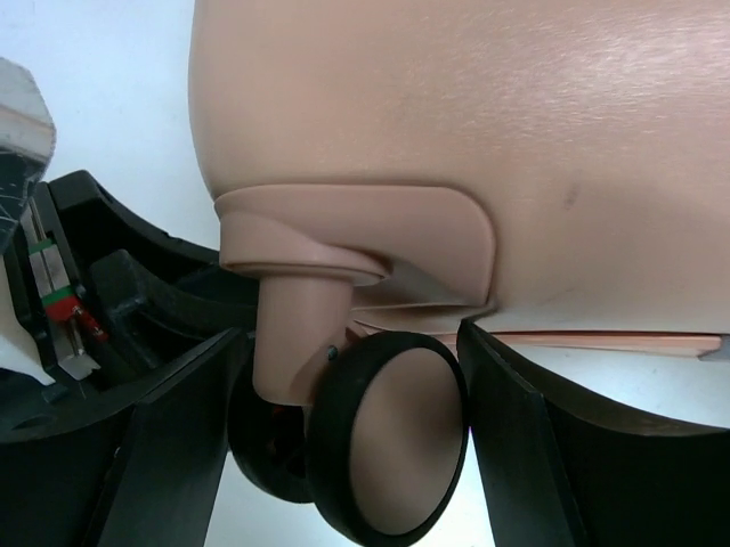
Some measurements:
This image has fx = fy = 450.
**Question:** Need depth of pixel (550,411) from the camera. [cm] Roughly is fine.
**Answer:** 8 cm from the camera.

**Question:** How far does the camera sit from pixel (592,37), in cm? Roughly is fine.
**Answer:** Estimated at 9 cm.

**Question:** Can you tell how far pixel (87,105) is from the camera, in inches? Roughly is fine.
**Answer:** About 15 in.

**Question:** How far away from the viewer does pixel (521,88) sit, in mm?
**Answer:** Close to 91 mm.

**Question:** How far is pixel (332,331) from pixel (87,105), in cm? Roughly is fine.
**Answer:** Roughly 38 cm in a straight line.

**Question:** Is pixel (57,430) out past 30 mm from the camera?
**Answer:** Yes

